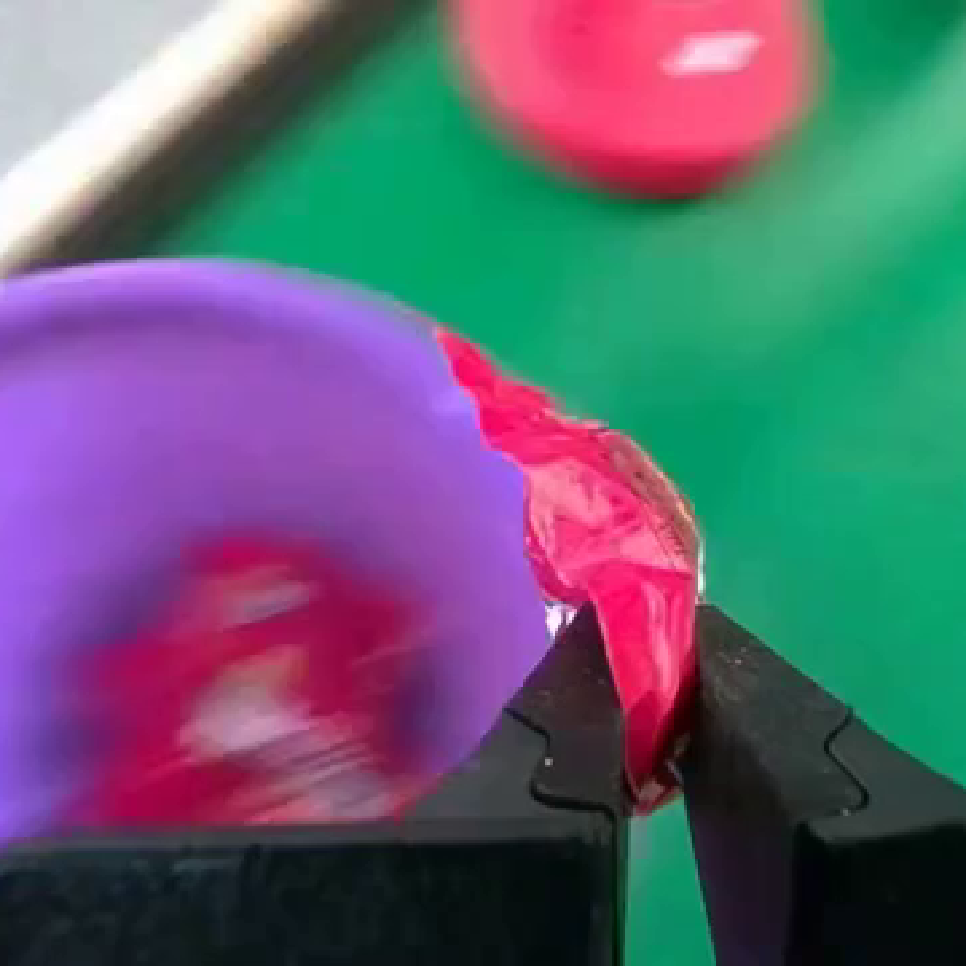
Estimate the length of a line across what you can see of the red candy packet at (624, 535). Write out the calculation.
Physical size ≈ 2.0 cm
Edges: (538, 573), (688, 507)
Apparent size = sqrt((688 - 538)^2 + (573 - 507)^2) = 164 px
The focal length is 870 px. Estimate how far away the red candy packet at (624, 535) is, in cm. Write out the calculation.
Depth = focal length * physical size / apparent size = 870 * 2.0 / 164 = 10.6 cm
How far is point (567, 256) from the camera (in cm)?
35.1
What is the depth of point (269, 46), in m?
0.321
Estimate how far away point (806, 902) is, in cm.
5.8
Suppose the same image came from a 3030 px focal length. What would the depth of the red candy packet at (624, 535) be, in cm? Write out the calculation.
Depth = focal length * physical size / apparent size = 3030 * 2.0 / 164 = 37.0 cm
